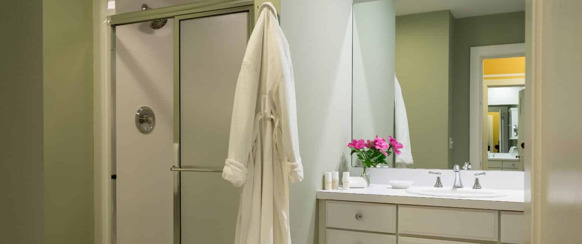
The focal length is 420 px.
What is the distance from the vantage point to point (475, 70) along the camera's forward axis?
2.62 metres

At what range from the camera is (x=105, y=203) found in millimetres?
2890

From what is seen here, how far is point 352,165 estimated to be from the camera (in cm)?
280

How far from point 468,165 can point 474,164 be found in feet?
0.17

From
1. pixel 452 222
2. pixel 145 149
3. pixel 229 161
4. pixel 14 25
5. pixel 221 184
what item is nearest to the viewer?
pixel 14 25

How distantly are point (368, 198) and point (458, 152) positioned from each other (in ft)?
2.61

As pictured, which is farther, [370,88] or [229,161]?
[370,88]

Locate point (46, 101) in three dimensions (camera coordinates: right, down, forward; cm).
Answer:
(-151, -13, 258)

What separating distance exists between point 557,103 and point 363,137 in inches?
104

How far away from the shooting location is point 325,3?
2434mm

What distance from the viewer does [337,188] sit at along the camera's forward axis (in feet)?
8.04

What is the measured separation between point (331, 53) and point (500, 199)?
3.97 feet

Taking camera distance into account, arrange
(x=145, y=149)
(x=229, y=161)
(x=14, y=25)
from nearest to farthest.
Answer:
(x=14, y=25)
(x=229, y=161)
(x=145, y=149)

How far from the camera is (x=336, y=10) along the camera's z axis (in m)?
2.59

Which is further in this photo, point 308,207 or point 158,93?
point 158,93

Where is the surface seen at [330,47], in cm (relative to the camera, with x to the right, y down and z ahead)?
(23, -45, 252)

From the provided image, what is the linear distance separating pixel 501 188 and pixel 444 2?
46.5 inches

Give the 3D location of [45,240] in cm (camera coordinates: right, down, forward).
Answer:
(-150, 72, 256)

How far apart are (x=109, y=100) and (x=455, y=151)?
2325 mm

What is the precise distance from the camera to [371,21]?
284 cm

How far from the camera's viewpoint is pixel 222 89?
2470 millimetres

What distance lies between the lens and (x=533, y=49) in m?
0.45

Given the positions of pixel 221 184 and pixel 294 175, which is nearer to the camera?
pixel 294 175
